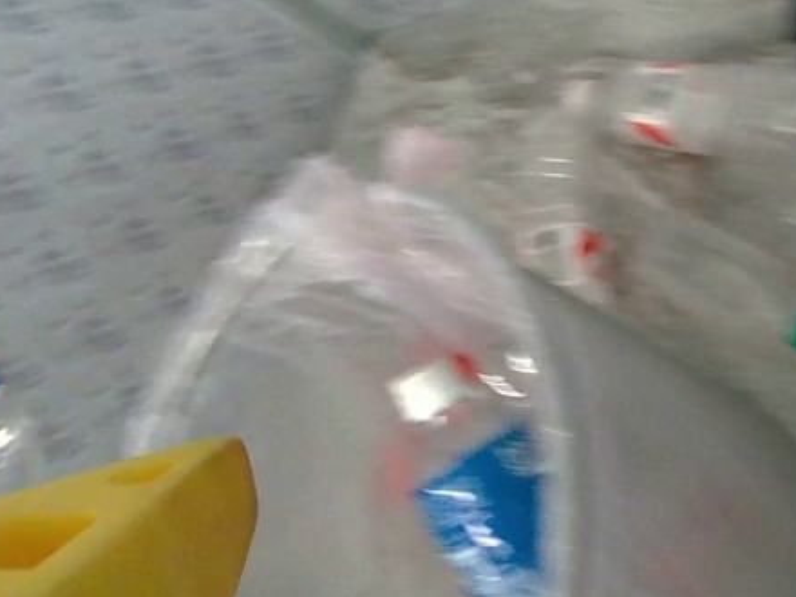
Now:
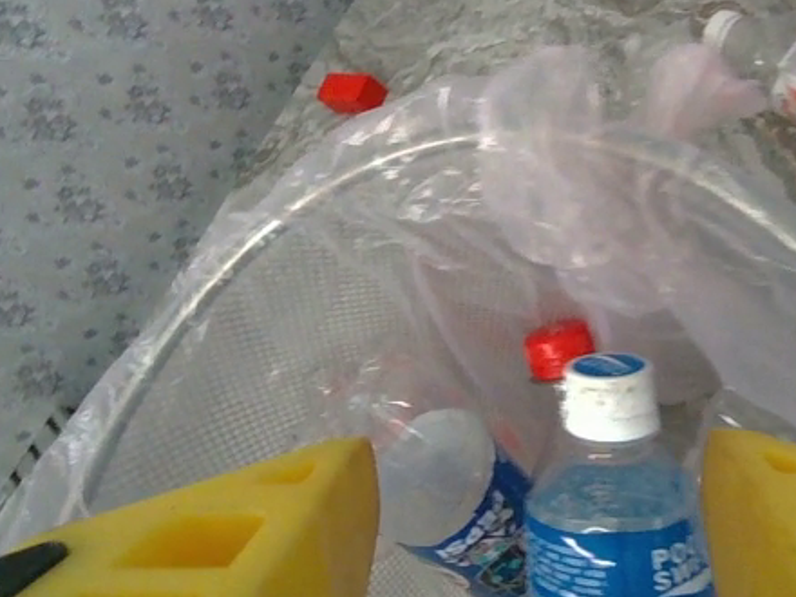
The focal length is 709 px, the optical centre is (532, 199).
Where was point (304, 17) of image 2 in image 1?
hidden
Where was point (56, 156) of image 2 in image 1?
[110, 364]
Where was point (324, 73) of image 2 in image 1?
hidden
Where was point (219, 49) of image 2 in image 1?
[224, 240]
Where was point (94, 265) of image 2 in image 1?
hidden
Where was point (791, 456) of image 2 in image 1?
on the gripper
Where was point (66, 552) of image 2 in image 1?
on the gripper
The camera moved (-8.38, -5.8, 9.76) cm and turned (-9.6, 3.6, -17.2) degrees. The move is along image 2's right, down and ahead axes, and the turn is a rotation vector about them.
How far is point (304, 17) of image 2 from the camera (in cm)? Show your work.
Match in image 1: hidden, so can't triangulate
Estimated depth ≈ 80.2 cm
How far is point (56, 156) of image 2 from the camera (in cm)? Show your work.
Match in image 1: (110, 364)
Lens distortion: small
Without the rotation = (110, 364) rotated by (9.6, -3.6, 17.2) degrees = (39, 107)
Disparity in y = 107 - 156 = -49 px
Pixels from centre = 107 - 199 = -92 px
Depth = (focal length × move down - pixels from centre × move ahead) / disparity = (709 × (-5.8) - (-92) × 9.76) / (-49) = (-4112.2 - (-897.92)) / (-49) = -3214.28 / (-49) = 65.6 cm
